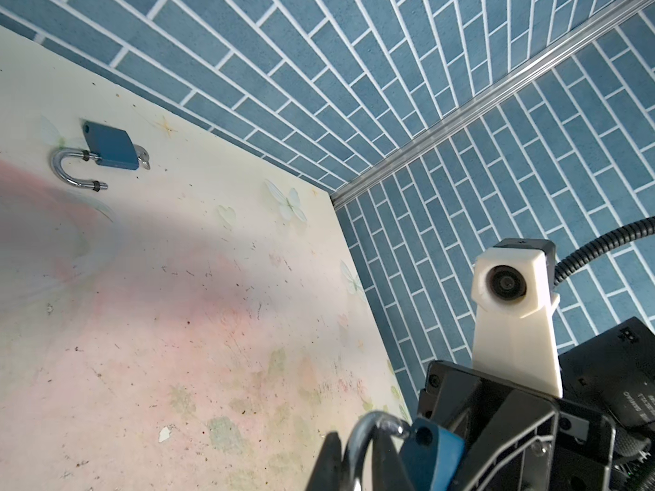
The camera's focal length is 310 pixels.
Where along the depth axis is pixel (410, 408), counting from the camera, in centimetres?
About 75.8 cm.

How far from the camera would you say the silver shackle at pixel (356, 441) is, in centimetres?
Approximately 7.9 cm.

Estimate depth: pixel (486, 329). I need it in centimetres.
Roughly 16.0 cm.

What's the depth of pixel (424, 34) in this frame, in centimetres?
Around 52.5 cm.

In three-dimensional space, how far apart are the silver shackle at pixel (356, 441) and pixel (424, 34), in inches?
approx 23.7 in

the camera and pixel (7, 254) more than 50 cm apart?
no

